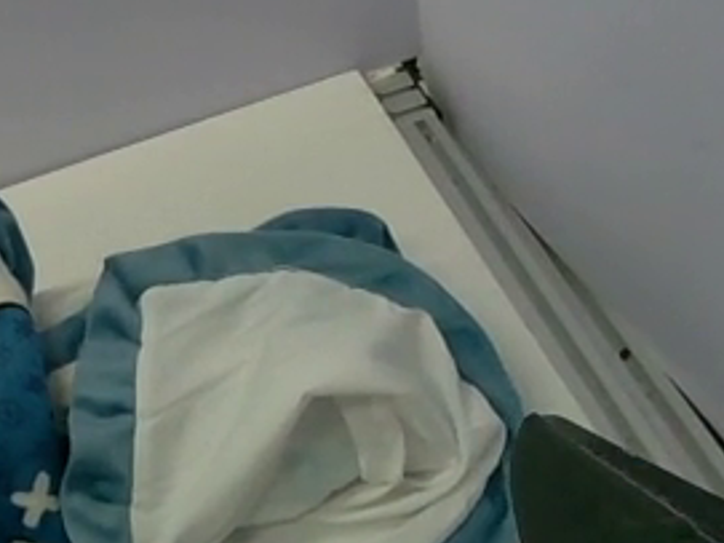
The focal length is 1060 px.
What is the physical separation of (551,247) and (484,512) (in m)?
0.267

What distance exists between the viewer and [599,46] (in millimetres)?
626

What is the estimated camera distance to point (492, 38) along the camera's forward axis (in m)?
0.769

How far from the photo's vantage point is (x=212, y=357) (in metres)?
0.587

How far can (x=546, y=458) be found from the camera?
5.37 inches

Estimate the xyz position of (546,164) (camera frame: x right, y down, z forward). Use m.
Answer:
(0.125, -0.074, 0.757)

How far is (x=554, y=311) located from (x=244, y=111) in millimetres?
328

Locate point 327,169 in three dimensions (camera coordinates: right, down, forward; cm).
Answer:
(-2.9, -8.0, 83.6)

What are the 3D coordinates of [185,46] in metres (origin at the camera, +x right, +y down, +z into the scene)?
(-0.144, -0.183, 0.850)

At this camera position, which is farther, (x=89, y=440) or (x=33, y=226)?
(x=33, y=226)

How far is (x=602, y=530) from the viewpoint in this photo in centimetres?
11.8

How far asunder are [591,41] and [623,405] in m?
0.218

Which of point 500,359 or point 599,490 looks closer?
point 599,490

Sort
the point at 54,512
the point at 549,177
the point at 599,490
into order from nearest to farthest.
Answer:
the point at 599,490, the point at 54,512, the point at 549,177

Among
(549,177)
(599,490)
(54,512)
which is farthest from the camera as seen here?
(549,177)

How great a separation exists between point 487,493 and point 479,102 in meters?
0.360

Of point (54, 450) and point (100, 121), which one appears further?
point (100, 121)

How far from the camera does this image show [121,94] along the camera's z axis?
0.856 metres

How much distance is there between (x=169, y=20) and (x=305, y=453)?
41.5 cm

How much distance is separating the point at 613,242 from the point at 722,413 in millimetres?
125

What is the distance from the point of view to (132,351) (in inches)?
23.24

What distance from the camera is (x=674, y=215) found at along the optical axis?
0.610 metres

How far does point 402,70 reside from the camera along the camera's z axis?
36.96 inches
